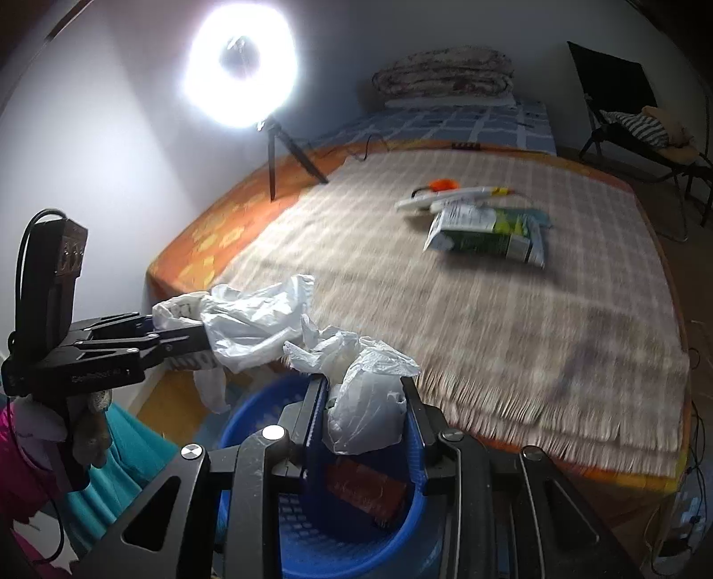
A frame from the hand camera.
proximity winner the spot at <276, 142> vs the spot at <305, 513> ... spot at <305, 513>
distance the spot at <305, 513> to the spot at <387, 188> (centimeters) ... 58
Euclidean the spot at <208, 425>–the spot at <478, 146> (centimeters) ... 97
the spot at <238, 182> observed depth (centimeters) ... 87
